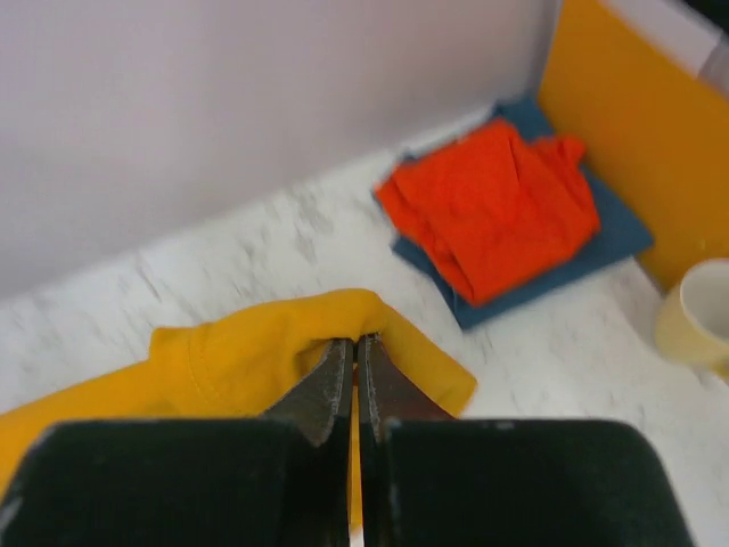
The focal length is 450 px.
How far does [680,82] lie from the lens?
1.315 ft

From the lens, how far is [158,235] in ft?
2.195

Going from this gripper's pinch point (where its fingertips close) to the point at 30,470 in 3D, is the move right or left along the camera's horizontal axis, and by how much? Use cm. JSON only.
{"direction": "left", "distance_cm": 2.3}

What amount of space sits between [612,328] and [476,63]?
37.6 cm

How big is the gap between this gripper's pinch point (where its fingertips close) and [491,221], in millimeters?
412

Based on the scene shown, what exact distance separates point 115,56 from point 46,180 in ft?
0.636

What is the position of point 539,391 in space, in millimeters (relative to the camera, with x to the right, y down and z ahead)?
(191, 126, 478)

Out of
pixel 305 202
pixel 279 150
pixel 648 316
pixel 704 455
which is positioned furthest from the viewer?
pixel 305 202

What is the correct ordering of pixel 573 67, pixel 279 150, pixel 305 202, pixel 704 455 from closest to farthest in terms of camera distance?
pixel 704 455
pixel 573 67
pixel 279 150
pixel 305 202

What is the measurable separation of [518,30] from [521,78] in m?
0.081

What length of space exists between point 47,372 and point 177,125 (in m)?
0.392

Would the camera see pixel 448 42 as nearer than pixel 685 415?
No

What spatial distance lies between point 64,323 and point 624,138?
2.549 ft

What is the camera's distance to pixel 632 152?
485 millimetres

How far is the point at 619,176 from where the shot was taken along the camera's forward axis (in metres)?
0.516

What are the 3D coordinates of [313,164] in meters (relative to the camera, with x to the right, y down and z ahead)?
(-0.070, -0.160, 0.647)

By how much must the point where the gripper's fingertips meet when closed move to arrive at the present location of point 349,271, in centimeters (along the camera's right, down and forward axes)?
(-1.5, -2.4, 44.1)

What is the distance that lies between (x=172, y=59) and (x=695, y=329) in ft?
1.859

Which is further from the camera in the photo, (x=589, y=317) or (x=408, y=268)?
(x=408, y=268)

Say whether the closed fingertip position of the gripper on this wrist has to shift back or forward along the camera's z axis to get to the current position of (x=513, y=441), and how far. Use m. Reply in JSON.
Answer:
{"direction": "back", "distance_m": 0.116}

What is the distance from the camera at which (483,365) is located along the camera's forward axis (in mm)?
502

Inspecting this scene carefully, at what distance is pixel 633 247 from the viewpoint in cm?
50.1

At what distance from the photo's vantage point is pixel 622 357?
1.561 feet

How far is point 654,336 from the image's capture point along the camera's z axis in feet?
1.553

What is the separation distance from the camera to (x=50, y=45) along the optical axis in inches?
16.35

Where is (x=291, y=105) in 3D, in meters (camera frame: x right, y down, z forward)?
(-0.088, -0.210, 0.552)

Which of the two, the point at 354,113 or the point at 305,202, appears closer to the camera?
the point at 354,113
